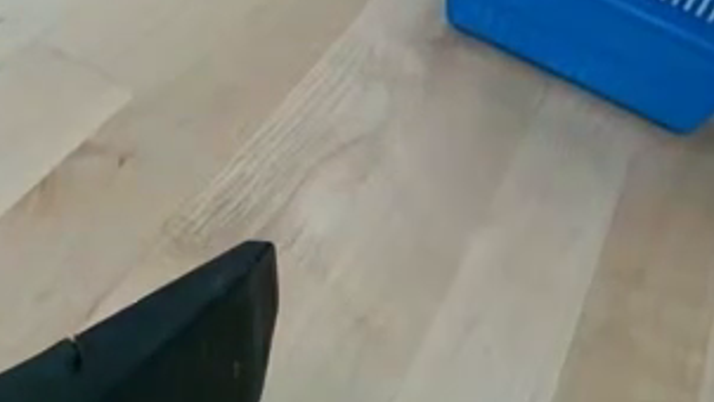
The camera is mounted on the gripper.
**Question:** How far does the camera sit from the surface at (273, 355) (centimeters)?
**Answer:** 25.0 centimeters

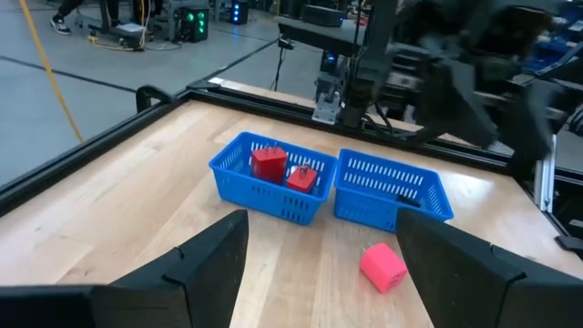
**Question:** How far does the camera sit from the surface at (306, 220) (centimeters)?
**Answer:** 37.5 centimeters

